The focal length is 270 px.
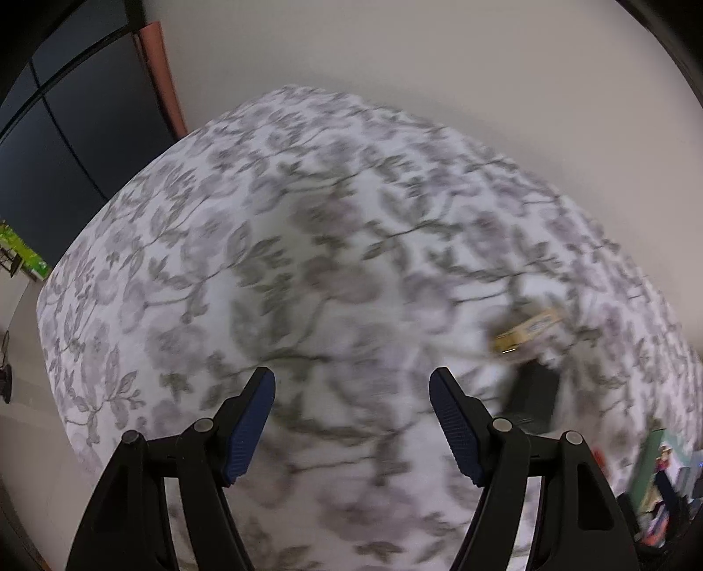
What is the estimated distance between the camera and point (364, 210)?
0.270 metres

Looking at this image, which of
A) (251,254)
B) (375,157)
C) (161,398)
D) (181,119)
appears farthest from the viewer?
(181,119)

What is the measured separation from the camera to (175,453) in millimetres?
62

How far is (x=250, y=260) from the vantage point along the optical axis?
0.244m

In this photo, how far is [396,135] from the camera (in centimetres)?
33.9

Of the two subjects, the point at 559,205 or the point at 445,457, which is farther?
the point at 559,205

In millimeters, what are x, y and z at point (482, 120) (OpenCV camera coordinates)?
(211, -291, 323)

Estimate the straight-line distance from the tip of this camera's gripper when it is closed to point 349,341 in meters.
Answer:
0.079

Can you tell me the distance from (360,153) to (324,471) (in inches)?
13.89

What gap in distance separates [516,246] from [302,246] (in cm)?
22.9

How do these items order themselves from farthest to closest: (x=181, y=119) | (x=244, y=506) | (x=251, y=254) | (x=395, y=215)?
(x=181, y=119) → (x=395, y=215) → (x=251, y=254) → (x=244, y=506)

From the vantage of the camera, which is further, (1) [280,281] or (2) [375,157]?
(2) [375,157]

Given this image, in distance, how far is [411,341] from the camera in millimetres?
209

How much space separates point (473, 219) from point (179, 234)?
33.6 centimetres

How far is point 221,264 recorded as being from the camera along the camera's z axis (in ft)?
0.794

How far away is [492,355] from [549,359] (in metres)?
0.068

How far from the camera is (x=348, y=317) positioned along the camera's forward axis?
0.218 metres

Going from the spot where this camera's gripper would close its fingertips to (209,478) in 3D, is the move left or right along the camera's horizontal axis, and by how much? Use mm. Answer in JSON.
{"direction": "left", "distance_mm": 36}

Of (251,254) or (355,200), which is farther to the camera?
(355,200)

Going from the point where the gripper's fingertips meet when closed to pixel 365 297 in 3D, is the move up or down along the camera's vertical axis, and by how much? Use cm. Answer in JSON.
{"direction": "up", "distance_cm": 3.9}

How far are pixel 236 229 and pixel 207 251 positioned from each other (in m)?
0.038

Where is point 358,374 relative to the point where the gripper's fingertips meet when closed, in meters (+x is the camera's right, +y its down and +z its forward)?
(0.006, 0.019, 0.068)

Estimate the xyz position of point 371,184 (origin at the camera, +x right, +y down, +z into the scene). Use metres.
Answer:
(0.024, -0.134, 0.288)

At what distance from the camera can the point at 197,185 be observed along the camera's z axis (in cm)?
29.8

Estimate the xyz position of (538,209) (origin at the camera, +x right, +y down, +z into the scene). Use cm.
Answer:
(25.0, -12.3, 28.0)

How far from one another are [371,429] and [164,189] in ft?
1.337

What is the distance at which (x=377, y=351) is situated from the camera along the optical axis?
8.10 inches
